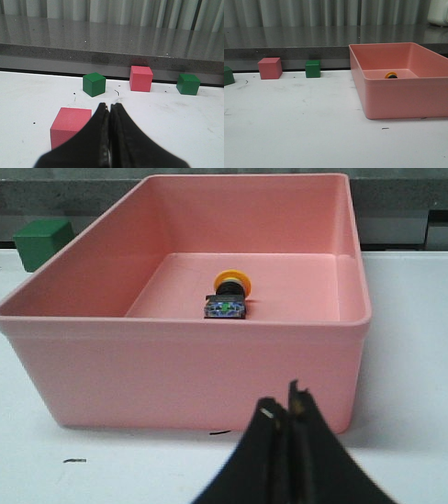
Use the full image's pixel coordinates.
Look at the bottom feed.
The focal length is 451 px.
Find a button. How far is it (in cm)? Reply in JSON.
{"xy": [228, 297], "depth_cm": 42.8}
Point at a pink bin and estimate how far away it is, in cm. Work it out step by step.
Pixel: (190, 363)
Edges: (8, 296), (370, 304)
Apparent size = √((370 − 8)² + (304 − 296)²) = 362 px
Real size ≈ 23.7 cm
Depth = focal length × real size ÷ apparent size = 451 × 23.7 ÷ 362 = 29.5 cm
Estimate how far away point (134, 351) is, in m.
0.29
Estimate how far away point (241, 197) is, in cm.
54.0
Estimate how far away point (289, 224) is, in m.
0.55
